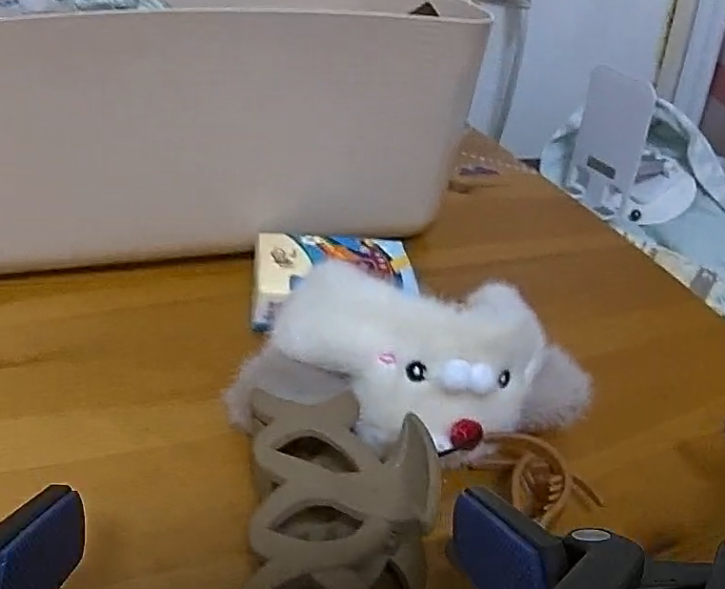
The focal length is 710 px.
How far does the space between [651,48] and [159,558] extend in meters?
0.792

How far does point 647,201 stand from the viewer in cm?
57.6

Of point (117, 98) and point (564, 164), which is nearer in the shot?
point (117, 98)

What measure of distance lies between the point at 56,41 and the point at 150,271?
0.387 feet

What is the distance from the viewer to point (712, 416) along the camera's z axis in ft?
0.946

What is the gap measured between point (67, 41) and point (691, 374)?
0.994 ft

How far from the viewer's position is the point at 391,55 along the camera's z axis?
286 mm

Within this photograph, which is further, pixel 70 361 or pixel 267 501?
pixel 70 361

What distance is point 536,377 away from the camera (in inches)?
9.25

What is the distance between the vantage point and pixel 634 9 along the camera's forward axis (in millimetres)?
718

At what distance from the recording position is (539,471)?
0.233 meters

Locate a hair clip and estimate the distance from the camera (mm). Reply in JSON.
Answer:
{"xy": [337, 531], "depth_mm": 180}

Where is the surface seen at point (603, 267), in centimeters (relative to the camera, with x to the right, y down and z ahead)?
(13.7, -1.6, 38.8)

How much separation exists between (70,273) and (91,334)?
1.90 inches

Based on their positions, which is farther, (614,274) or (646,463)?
(614,274)

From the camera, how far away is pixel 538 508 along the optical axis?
8.86 inches

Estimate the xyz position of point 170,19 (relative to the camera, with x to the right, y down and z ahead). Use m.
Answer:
(-0.067, -0.100, 0.238)

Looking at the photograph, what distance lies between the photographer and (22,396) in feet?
0.759

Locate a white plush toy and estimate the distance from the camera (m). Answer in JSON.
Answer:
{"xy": [415, 353], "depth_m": 0.218}

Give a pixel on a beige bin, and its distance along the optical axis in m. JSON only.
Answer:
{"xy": [158, 124], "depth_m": 0.263}

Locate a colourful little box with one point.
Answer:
(286, 261)
